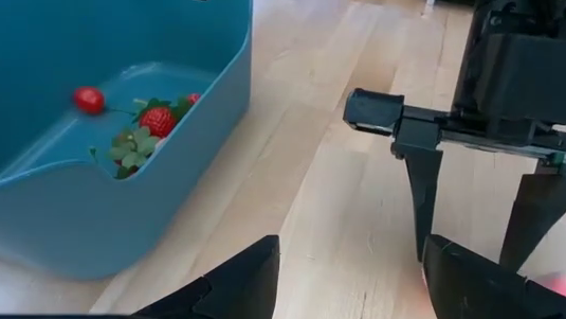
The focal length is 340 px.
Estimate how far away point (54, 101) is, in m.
0.312
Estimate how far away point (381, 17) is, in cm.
48.4
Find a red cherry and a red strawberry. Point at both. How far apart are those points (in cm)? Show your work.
Red cherry: pixel (88, 95), depth ≈ 32.1 cm
Red strawberry: pixel (159, 120), depth ≈ 29.2 cm
Offset across the image ≈ 8.7 cm
Depth offset = 32.1 − 29.2 = 2.9 cm
Distance = √(offset across the image² + depth offset²) = √(8.7² + 2.9²) = 9.2 cm
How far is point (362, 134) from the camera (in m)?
0.331
